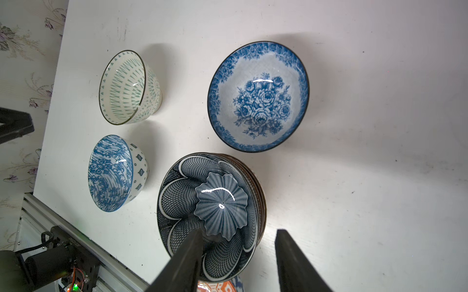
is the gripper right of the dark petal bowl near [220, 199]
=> Yes.
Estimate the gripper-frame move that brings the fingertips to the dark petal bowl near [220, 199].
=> Left 1.8cm, down 5.4cm, forward 8.6cm.
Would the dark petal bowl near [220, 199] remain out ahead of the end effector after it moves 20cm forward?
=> No.
